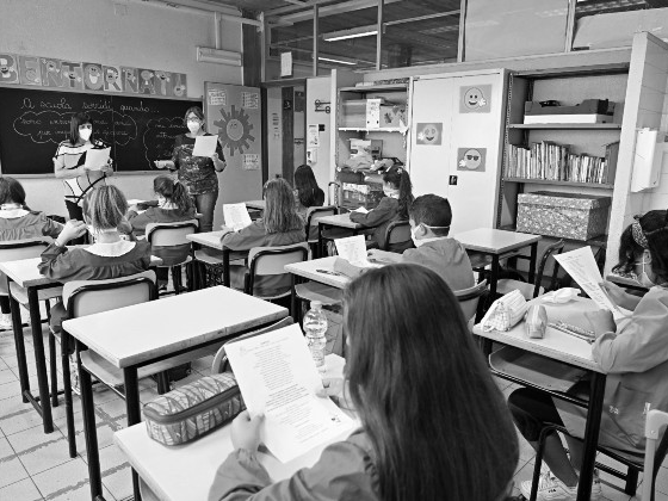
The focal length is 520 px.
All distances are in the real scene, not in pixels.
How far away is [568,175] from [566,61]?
1.11 m

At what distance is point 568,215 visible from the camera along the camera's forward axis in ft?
15.2

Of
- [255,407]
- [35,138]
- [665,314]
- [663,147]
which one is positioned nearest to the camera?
[255,407]

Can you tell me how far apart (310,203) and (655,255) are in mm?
3572

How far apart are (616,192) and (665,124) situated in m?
0.79

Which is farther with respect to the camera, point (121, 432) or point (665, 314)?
point (665, 314)

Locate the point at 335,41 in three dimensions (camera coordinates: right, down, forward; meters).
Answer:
(0.03, -3.04, 7.61)

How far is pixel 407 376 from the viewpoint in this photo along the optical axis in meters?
0.81

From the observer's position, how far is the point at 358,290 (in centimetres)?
89

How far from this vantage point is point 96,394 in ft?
10.1

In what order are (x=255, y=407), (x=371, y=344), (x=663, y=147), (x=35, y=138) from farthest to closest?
(x=35, y=138) → (x=663, y=147) → (x=255, y=407) → (x=371, y=344)

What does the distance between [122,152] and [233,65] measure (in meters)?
2.19

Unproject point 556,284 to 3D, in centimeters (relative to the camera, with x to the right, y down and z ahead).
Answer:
(173, 26, 405)

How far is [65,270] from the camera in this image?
2.40 metres

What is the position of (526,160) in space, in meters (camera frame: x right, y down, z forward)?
(1.86, -0.87, 5.02)

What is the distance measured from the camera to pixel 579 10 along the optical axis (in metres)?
4.85

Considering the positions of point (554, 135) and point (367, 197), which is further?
point (367, 197)

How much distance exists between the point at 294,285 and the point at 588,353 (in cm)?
186

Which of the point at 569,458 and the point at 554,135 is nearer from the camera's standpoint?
the point at 569,458

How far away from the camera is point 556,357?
1.83 m

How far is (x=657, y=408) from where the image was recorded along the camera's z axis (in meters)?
1.66

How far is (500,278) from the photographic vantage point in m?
3.97

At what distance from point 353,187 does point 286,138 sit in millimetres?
2955
